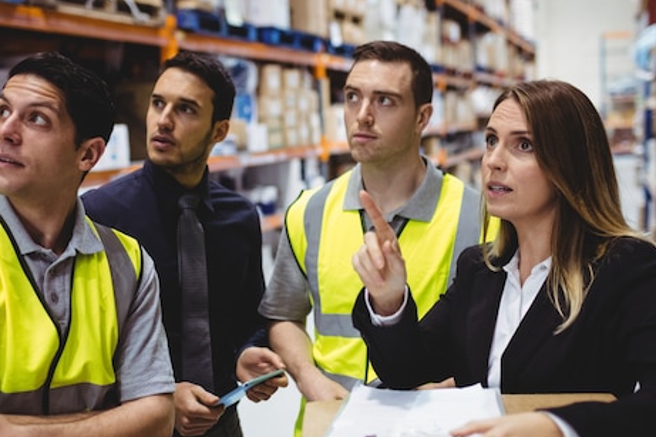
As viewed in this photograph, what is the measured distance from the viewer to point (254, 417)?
3976 mm

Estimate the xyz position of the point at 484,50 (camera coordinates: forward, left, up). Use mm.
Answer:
(11543, -2374, 2550)

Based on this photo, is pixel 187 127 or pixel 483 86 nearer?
pixel 187 127

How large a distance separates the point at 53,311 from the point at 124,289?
0.17 m

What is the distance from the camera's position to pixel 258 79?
4926mm

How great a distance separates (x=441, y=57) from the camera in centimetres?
900

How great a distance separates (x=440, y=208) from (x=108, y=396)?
3.70ft

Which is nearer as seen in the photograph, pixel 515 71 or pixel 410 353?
pixel 410 353

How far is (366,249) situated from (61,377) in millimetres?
667

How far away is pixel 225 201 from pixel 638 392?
1474 mm

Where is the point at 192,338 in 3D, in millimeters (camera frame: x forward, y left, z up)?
(2140, 394, -348)

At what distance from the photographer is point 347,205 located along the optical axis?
224 cm

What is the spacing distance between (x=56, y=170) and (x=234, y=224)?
2.78ft

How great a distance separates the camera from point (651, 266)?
144 centimetres

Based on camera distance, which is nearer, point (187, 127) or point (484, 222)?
point (484, 222)

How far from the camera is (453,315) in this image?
1719mm

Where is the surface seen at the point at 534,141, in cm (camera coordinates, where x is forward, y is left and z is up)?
(156, -42, 16)

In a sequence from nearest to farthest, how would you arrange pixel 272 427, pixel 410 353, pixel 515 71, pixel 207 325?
pixel 410 353
pixel 207 325
pixel 272 427
pixel 515 71

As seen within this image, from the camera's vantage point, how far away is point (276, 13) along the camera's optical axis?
4.86m

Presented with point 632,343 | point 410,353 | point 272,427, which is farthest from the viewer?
point 272,427

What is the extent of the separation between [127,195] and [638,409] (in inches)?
61.0

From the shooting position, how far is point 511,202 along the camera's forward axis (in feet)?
5.22

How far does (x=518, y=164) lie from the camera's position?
5.17 feet
